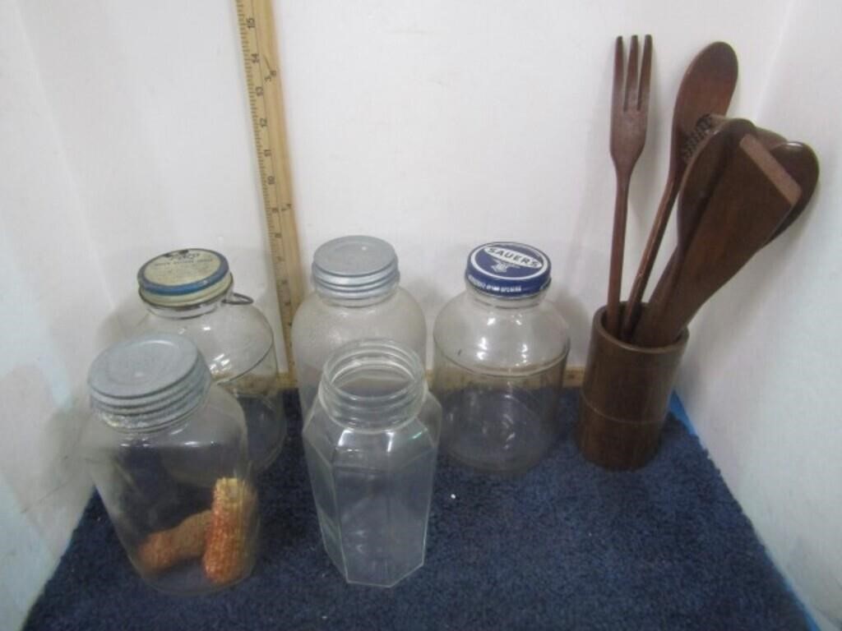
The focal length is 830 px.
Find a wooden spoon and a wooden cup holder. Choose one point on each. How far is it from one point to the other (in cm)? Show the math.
Wooden spoon: at (688, 110), depth ~ 68.7 cm
Wooden cup holder: at (625, 397), depth ~ 73.5 cm
Difference in the image plane ~ 24.7 cm
Depth difference = 73.5 - 68.7 = 4.8 cm
Straight-line distance = sqrt(difference in the image plane**2 + depth difference**2) = sqrt(24.7**2 + 4.8**2) = 25.2 cm
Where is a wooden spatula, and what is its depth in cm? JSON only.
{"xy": [721, 239], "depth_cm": 61.9}
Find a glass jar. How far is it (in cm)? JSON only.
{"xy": [173, 464], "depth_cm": 65.1}
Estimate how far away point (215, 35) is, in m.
0.673
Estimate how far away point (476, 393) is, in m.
0.848
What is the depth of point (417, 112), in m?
0.717
